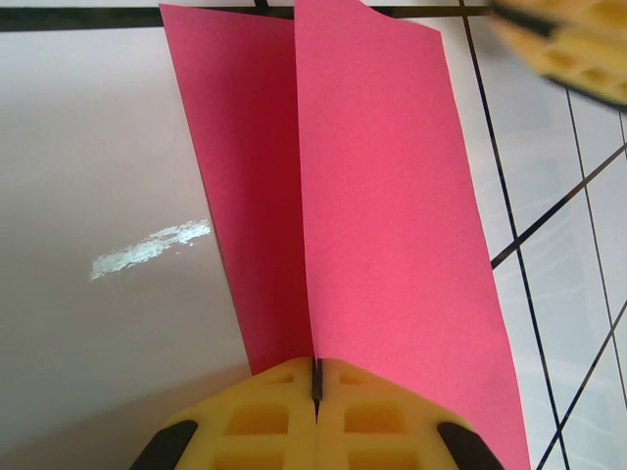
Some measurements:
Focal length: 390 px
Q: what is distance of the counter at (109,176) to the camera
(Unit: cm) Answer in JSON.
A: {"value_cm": 7}
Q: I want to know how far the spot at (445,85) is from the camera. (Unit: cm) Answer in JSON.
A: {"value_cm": 14}
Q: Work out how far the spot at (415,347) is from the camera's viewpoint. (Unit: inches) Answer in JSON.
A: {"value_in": 5}
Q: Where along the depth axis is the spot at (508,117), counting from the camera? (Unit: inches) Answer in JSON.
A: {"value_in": 7}
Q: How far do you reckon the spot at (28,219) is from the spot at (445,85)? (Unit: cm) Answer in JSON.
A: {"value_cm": 13}
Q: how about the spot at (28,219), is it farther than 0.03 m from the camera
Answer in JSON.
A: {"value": true}
